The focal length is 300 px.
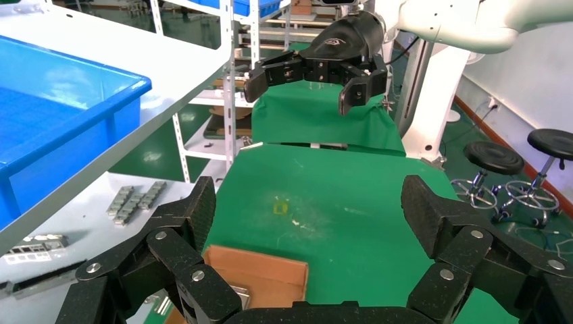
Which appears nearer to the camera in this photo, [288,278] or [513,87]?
[288,278]

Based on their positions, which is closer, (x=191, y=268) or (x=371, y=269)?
(x=191, y=268)

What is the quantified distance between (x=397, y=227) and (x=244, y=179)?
38.0 centimetres

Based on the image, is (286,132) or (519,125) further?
(519,125)

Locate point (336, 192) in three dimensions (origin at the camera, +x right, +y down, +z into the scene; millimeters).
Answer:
(123, 66, 733)

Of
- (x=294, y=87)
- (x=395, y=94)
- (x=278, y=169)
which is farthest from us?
(x=395, y=94)

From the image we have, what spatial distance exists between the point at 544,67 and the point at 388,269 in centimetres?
263.6

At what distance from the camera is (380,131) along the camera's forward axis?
4.345ft

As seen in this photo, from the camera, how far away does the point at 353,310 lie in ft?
0.240

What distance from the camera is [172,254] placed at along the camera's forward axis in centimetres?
9.7

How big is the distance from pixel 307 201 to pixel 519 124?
8.592ft

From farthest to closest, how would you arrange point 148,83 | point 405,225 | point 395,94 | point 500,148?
1. point 395,94
2. point 500,148
3. point 405,225
4. point 148,83

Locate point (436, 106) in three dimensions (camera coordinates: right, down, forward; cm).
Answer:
(88.5, -35.3, 173.8)

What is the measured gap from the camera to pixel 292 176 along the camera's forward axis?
2.547 ft

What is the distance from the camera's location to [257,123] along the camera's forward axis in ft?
4.576

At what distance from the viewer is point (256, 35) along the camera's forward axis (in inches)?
47.09

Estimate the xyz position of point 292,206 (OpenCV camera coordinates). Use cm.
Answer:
(1.3, 9.6, 68.1)

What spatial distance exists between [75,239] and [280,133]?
2.994 ft

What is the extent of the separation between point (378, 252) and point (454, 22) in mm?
441

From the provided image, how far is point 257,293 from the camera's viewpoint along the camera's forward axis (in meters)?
0.492

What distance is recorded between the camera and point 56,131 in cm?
25.6

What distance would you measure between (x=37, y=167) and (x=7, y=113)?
0.613 ft

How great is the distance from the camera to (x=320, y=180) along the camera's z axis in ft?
2.520
